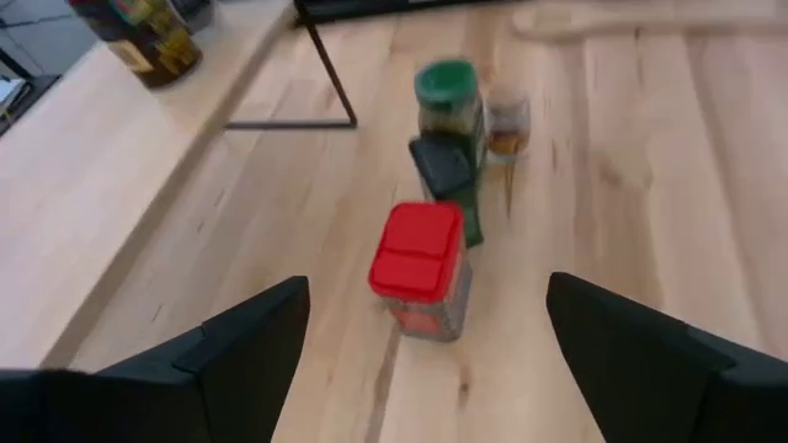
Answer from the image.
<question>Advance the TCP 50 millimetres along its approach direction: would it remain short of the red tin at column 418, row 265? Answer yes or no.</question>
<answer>yes</answer>
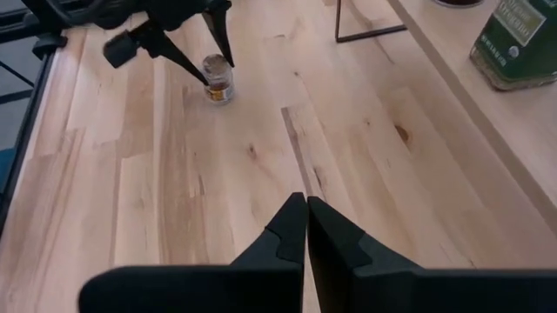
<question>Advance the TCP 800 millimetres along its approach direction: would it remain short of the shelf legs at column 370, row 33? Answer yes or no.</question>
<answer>no</answer>
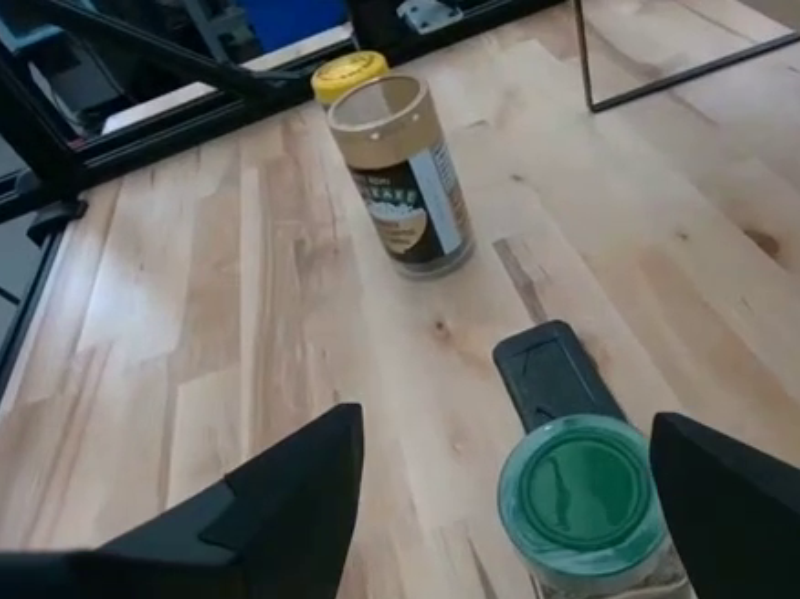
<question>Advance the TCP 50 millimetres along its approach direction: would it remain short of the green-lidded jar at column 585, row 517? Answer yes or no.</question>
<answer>no</answer>
